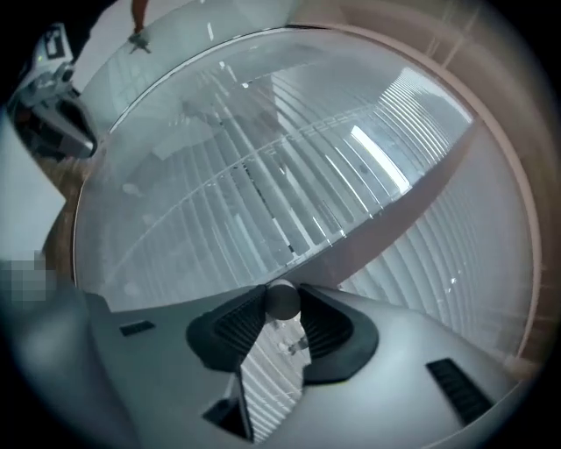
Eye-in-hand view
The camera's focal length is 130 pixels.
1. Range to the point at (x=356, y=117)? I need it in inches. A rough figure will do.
It's roughly 7 in from the lens.
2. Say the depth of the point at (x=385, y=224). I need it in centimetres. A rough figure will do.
It's about 12 cm away.
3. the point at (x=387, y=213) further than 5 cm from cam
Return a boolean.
True
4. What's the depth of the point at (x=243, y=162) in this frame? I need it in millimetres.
Its depth is about 176 mm.
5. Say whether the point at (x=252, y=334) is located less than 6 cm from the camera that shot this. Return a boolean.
False
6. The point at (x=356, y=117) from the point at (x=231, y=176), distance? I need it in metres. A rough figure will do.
~0.23 m
